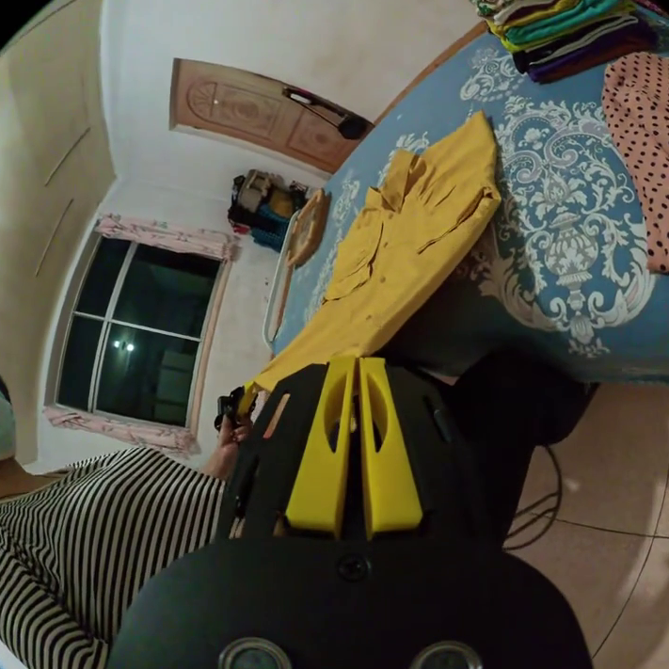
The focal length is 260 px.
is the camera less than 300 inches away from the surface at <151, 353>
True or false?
true
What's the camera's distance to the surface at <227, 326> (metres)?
4.273 metres
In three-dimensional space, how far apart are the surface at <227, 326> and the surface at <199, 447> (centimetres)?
205.2 centimetres
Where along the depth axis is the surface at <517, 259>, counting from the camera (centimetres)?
39.4 centimetres
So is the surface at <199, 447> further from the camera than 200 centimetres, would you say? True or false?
true
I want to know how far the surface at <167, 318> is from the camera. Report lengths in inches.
164.0 inches
